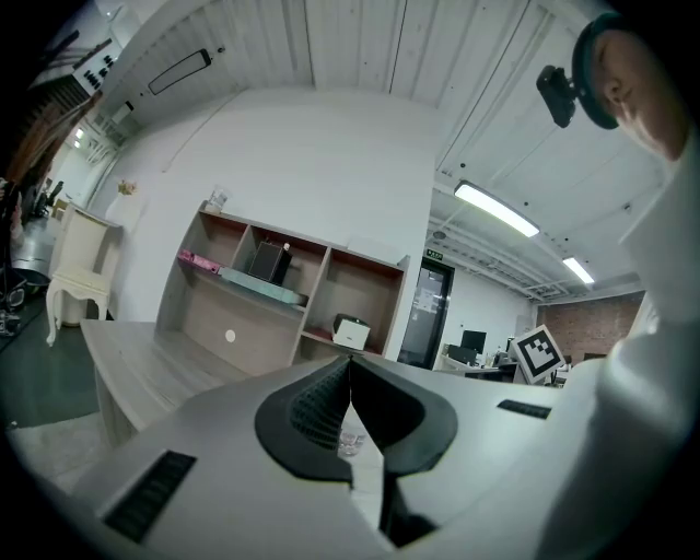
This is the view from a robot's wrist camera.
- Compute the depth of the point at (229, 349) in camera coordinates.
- 56 centimetres.
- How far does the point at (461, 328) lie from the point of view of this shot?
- 311 centimetres.
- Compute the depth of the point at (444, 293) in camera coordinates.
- 333 centimetres.
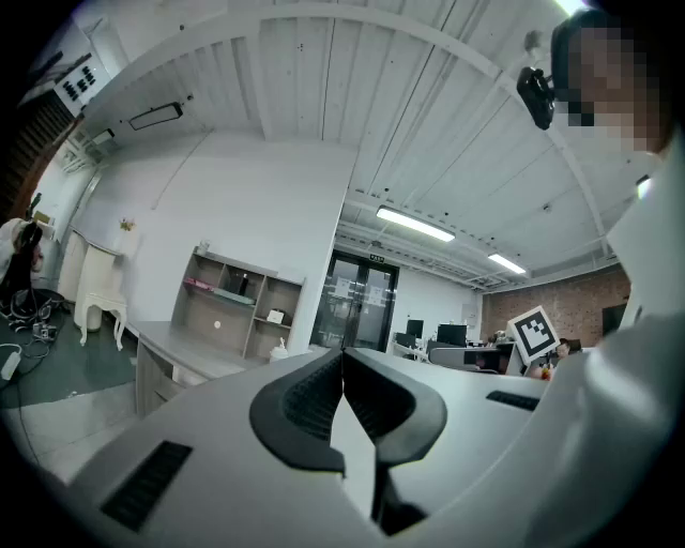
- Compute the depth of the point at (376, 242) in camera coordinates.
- 290 centimetres.
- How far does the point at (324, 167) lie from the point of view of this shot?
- 142 centimetres.
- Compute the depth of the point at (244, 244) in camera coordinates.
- 112 centimetres.
